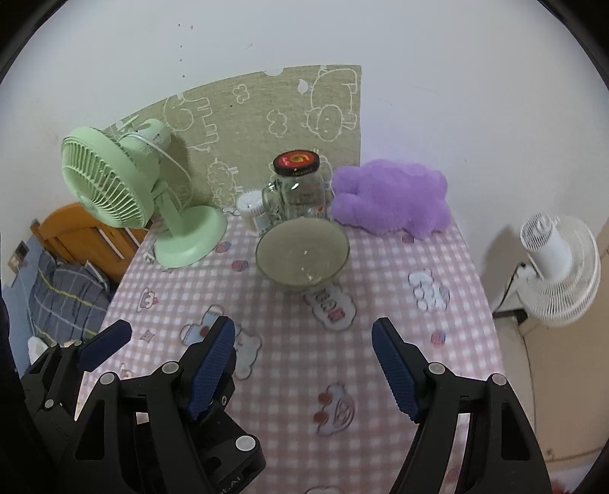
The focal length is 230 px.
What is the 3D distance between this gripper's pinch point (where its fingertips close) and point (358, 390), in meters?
0.183

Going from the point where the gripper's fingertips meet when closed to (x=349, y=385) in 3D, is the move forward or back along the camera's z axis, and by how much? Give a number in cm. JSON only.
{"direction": "forward", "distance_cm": 12.5}

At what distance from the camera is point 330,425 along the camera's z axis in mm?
225

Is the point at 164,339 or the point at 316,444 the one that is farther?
the point at 164,339

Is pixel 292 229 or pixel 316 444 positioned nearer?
pixel 316 444

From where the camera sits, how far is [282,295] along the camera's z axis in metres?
0.347

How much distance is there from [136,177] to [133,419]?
0.928 ft

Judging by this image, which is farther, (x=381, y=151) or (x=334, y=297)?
(x=381, y=151)

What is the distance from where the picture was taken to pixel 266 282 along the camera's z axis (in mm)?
366

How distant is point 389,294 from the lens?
0.328 meters

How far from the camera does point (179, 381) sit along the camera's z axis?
7.0 cm

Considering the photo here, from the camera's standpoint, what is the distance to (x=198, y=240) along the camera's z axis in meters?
0.418

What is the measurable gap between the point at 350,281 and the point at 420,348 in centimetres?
14.5

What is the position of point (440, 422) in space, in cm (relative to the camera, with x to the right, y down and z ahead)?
(4.1, 4.8, 4.8)

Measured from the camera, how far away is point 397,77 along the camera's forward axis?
0.268 meters

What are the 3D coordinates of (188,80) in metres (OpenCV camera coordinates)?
(-0.201, -0.318, 0.283)

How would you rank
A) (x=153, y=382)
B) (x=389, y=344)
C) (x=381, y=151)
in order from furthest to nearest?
(x=381, y=151)
(x=389, y=344)
(x=153, y=382)

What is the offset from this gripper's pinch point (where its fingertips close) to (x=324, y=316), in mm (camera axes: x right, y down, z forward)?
(29, 41, 190)

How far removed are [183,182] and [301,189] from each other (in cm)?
30.2

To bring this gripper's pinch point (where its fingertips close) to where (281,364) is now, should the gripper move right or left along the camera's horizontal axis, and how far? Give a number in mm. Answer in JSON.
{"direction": "left", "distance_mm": 29}

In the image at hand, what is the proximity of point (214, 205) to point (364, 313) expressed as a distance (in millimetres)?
409

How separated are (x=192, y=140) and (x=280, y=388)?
45.9 cm

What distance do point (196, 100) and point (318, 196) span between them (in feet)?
0.946

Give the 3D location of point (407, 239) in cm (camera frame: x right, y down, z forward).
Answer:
(18.8, -3.7, 38.9)

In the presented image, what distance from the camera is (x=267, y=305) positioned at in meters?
0.339

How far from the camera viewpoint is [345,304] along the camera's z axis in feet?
1.072

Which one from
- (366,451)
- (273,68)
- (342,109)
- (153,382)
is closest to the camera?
(153,382)
